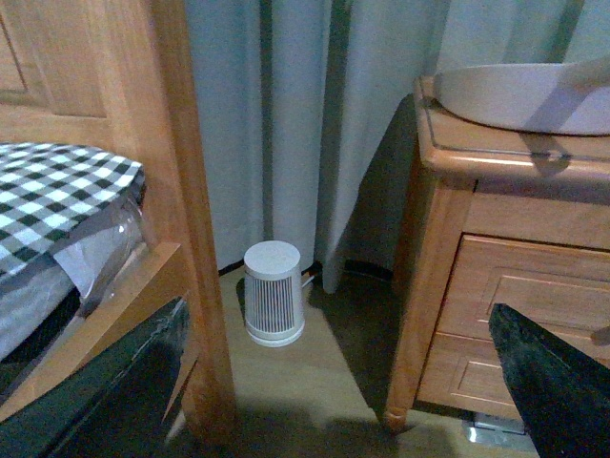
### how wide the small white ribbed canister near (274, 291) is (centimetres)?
11.9 centimetres.

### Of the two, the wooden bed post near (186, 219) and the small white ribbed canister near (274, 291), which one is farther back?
The small white ribbed canister.

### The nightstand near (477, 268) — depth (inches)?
16.6 inches.

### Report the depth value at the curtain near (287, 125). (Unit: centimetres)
73.2 centimetres.

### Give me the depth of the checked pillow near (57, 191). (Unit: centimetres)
29.5 centimetres.

